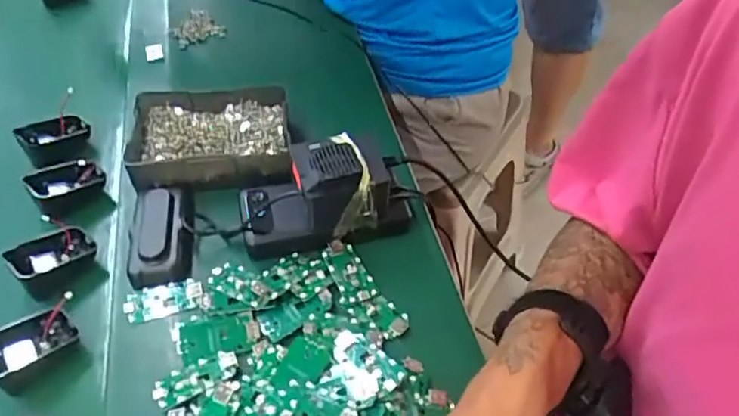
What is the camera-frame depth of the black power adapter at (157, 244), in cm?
54.3
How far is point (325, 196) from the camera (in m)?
0.51
